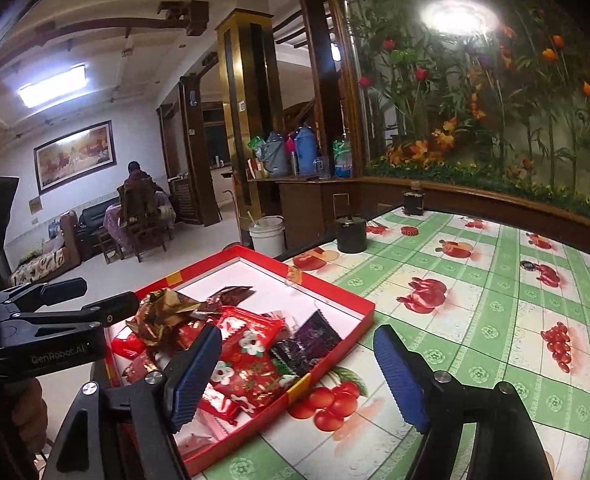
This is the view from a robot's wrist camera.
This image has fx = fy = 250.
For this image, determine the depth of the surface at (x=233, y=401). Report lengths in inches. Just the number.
6.1
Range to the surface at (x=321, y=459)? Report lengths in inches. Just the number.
4.8
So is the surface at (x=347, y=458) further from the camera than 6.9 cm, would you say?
yes
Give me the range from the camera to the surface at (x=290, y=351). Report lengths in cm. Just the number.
20.2
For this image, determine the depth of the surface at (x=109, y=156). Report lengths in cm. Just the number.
358.9
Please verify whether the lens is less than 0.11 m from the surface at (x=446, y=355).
no
